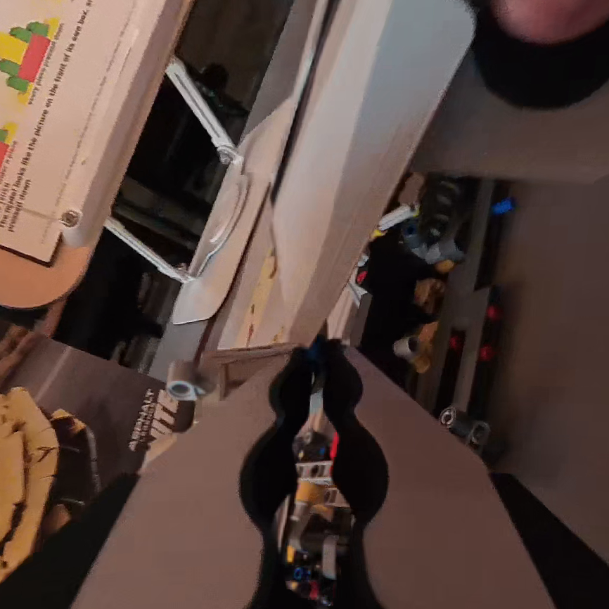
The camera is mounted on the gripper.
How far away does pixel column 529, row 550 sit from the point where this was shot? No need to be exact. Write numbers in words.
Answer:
three inches
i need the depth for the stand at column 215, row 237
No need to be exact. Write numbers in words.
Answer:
twenty-three inches
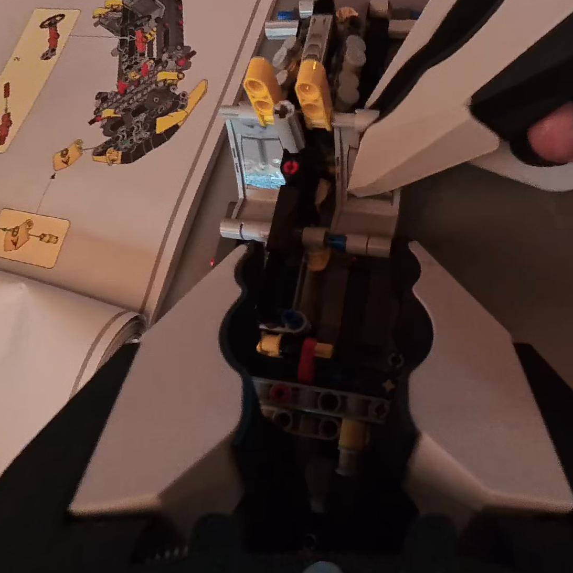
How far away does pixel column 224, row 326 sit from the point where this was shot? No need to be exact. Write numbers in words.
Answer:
four inches
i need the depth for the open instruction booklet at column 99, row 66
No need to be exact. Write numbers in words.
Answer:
ten inches
